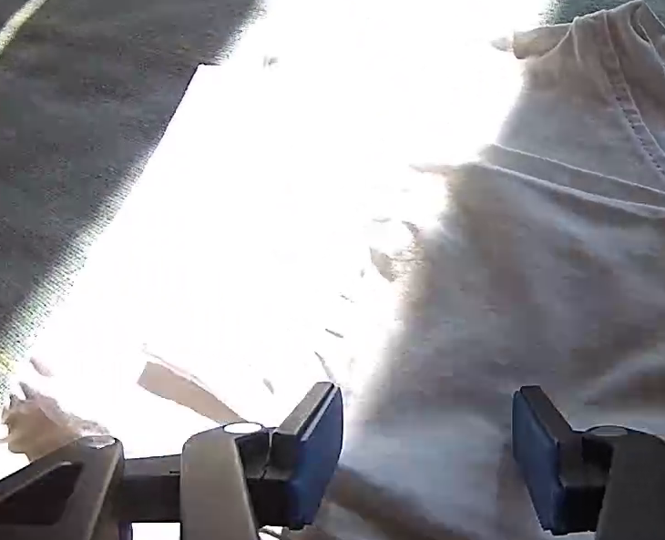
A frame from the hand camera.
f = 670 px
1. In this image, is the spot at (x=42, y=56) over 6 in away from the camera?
Yes.
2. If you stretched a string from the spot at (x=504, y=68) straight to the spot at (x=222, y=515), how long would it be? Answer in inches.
About 8.1 in.
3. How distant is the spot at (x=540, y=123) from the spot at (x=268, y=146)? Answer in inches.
About 3.8 in.
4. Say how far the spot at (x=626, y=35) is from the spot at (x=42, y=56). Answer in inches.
About 11.3 in.
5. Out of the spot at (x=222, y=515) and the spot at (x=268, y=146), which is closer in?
The spot at (x=222, y=515).
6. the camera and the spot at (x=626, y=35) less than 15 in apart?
Yes.
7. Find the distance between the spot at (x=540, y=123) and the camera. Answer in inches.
About 8.6 in.
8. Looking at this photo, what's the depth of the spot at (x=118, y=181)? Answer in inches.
About 10.1 in.
